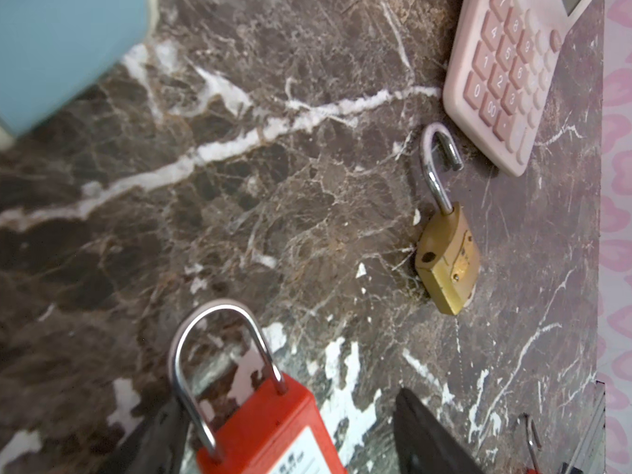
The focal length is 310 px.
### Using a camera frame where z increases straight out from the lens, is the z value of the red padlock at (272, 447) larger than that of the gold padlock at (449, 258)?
no

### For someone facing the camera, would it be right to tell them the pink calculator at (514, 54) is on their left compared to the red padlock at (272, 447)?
yes

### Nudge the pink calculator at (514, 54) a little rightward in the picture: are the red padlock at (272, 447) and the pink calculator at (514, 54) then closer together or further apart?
further apart

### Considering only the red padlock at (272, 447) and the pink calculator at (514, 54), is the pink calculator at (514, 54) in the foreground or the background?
the background

